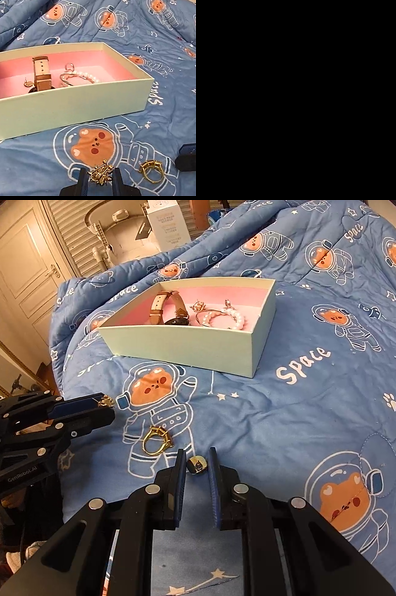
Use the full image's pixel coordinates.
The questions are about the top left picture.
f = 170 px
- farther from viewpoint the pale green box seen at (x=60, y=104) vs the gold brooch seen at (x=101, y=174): the pale green box
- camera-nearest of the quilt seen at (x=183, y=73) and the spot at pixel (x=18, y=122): the spot at pixel (x=18, y=122)
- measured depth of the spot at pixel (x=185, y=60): 44 centimeters
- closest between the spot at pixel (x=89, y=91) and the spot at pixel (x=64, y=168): the spot at pixel (x=64, y=168)
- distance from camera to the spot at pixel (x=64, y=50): 29 centimeters
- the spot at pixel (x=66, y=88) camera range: 16 centimeters
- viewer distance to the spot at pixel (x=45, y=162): 14 centimeters
